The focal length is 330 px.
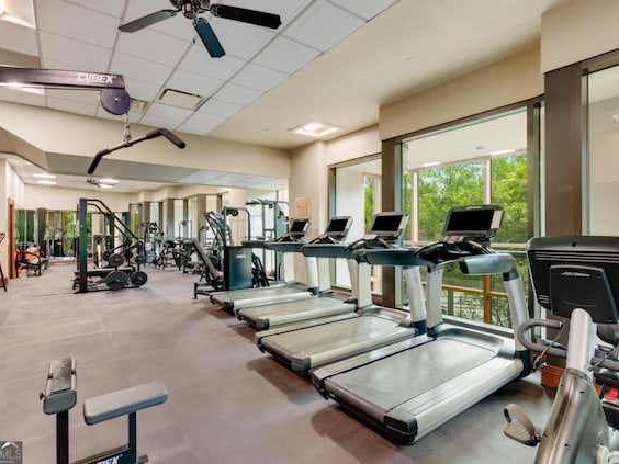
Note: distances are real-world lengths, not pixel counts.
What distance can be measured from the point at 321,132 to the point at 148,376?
538cm

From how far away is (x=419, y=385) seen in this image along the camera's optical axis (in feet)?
8.52

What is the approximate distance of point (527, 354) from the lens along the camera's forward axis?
306 centimetres

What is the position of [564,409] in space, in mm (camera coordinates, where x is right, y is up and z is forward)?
(1061, -740, 1390)

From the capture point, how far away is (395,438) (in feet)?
6.88

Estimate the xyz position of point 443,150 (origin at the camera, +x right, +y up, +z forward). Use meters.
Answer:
(2.68, 1.62, 6.64)

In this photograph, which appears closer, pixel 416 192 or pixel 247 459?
pixel 247 459

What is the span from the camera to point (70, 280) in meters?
9.52

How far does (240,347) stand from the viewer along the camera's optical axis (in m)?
4.11

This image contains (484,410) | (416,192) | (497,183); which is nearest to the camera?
(484,410)

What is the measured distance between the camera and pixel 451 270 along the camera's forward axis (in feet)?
20.5

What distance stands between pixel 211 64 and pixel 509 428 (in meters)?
4.46

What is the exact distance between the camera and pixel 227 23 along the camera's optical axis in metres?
3.25

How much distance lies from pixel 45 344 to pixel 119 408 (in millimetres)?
3641

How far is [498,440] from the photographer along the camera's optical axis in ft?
7.47

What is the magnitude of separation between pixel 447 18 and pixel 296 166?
5.22m

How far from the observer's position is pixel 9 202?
8.92m

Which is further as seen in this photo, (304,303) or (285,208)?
(285,208)

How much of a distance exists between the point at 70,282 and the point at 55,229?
650 centimetres

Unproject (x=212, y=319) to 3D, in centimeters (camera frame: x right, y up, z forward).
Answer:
(-158, -142, 534)

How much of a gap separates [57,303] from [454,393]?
23.7ft

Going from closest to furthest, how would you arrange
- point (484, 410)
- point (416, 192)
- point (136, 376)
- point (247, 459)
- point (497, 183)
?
point (247, 459)
point (484, 410)
point (136, 376)
point (497, 183)
point (416, 192)

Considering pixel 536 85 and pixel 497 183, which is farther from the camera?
pixel 497 183
